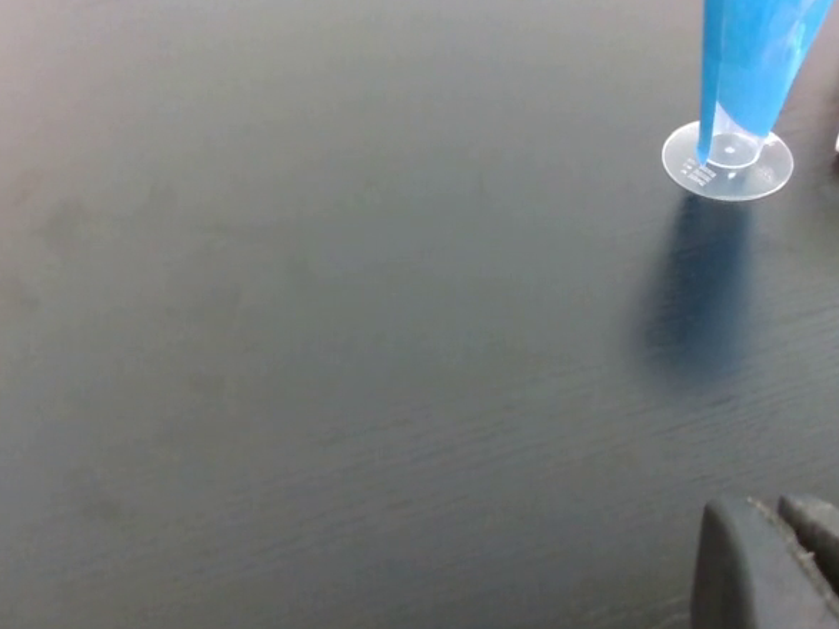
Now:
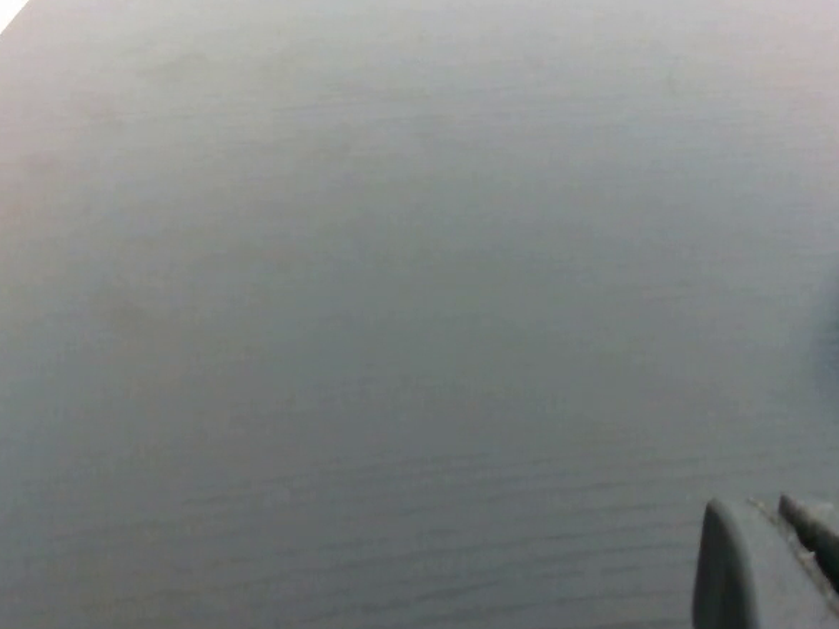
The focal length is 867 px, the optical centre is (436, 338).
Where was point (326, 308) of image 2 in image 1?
[249, 481]
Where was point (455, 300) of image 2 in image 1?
[345, 456]
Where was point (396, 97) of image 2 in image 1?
[259, 233]
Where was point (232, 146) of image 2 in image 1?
[130, 313]
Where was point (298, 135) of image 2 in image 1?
[184, 291]
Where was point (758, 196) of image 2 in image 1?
[553, 312]
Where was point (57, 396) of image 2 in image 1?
[65, 605]
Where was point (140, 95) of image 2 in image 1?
[31, 260]
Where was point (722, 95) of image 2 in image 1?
[521, 198]
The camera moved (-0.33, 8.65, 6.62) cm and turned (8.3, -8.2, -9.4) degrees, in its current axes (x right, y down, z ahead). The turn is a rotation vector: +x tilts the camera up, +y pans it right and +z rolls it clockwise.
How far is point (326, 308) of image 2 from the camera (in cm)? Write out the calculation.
In image 1: (249, 481)
Lens distortion: small
Without the rotation = (249, 481) rotated by (-8.3, 8.2, 9.4) degrees = (340, 586)
Parallax in y = 586 - 308 = 278 px
Pixels from centre = 586 - 338 = 248 px
Depth = (focal length · move down - pixels from centre · move ahead) / parallax = (867 · 8.65 - 248 · 6.62) / 278 = (7499.55 - 1641.76) / 278 = 5857.79 / 278 = 21.1 cm
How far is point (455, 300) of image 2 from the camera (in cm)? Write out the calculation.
In image 1: (345, 456)
Lens distortion: small
Without the rotation = (345, 456) rotated by (-8.3, 8.2, 9.4) degrees = (439, 579)
Parallax in y = 579 - 300 = 279 px
Pixels from centre = 579 - 338 = 241 px
Depth = (focal length · move down - pixels from centre · move ahead) / parallax = (867 · 8.65 - 241 · 6.62) / 279 = (7499.55 - 1595.42) / 279 = 5904.13 / 279 = 21.2 cm
